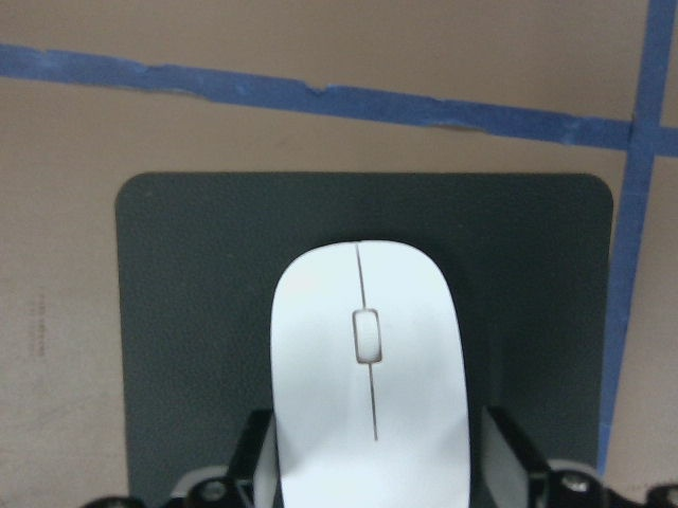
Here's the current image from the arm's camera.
Question: Going by the picture from the wrist, should the gripper shift up or shift down to point at the white mouse seen at (x=366, y=316)?
Answer: up

Question: Please report the left/right offset of the white mouse seen at (x=366, y=316) from the gripper. Use centimetres.
Answer: left: 0.4 centimetres

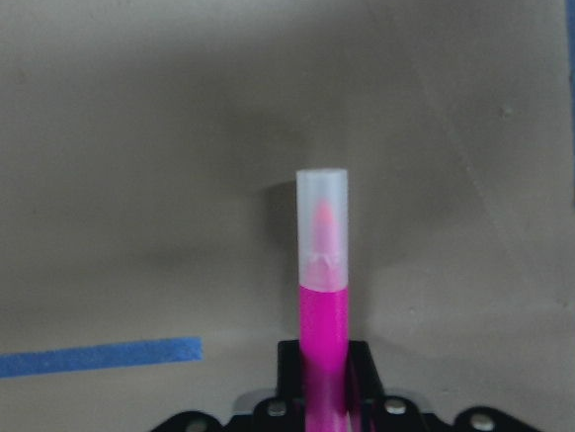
Question: Going by the picture from the wrist, should the gripper shift up or shift down to point at the magenta pen seen at (x=323, y=292)?
Answer: up

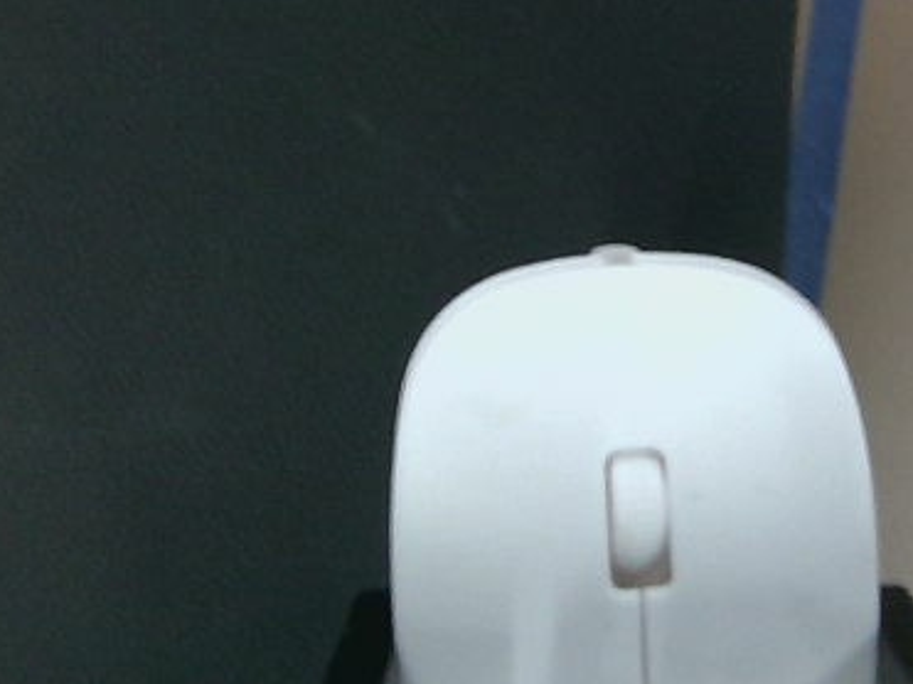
Question: Going by the picture from the wrist, should the gripper shift up or shift down to point at the white mouse seen at (x=636, y=557)?
Answer: up

